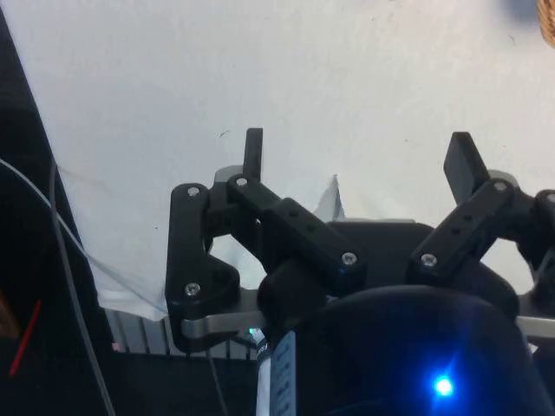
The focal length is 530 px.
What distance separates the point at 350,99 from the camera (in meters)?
0.61

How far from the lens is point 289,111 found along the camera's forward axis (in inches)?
24.61

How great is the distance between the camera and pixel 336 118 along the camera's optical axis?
24.78 inches

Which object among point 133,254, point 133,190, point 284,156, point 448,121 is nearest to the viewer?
point 448,121

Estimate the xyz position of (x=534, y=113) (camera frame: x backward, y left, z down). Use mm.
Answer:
(-612, -294, -120)

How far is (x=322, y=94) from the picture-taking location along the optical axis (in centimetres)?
60.6

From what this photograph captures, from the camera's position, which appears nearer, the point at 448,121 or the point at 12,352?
the point at 448,121

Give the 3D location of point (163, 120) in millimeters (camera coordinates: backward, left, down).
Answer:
(-643, 141, -118)

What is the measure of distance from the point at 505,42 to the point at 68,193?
0.58 meters

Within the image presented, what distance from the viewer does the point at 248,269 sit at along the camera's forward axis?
2.757ft

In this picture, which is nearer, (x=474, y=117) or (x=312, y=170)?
(x=474, y=117)

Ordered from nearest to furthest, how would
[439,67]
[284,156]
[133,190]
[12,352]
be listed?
[439,67]
[284,156]
[133,190]
[12,352]

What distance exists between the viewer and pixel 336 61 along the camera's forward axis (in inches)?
22.65

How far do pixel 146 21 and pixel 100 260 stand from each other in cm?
43.1

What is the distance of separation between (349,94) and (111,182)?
1.131 ft

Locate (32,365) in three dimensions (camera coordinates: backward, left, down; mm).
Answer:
(-1674, 776, 466)

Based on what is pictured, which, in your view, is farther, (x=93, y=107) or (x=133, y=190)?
(x=133, y=190)

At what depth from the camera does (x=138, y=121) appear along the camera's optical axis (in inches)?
25.46

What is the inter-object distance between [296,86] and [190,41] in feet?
0.41

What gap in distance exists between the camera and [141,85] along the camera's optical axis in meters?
0.61

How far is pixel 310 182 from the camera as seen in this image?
0.71 m

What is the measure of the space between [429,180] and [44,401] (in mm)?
1410

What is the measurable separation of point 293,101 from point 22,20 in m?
0.30
